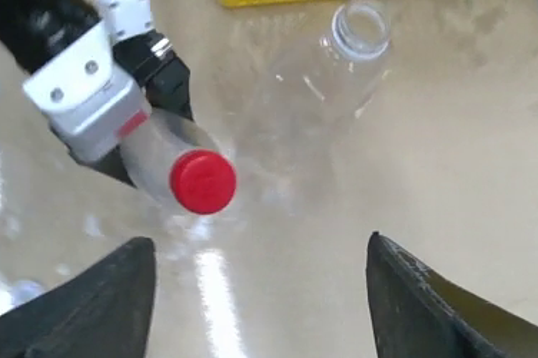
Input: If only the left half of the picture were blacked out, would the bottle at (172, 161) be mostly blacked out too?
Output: Yes.
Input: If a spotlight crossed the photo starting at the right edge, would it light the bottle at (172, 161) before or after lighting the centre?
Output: After.
